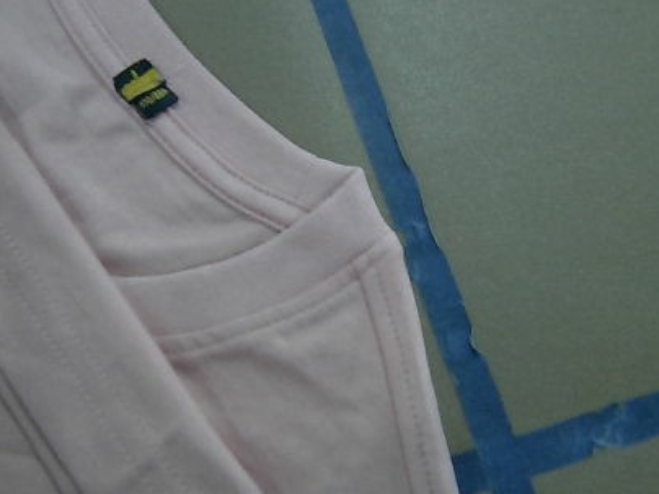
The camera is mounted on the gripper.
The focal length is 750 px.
[request] How far from the camera would you say point 48,72 is?
[reply] approx. 21.0 cm
[request] Give the depth of point 141,382 relative to the camera.
[reply] approx. 18.2 cm
[request] Point 377,403 closer than 8.2 cm to the lens?
[reply] no
[request] Give the depth of point 320,97 relative to the camera.
[reply] approx. 21.0 cm
[request] Can you estimate how far point 211,28 is from point 141,382?
[reply] approx. 10.2 cm
[request] Does point 211,28 fall at a range of less than 30 cm from the camera?
[reply] yes
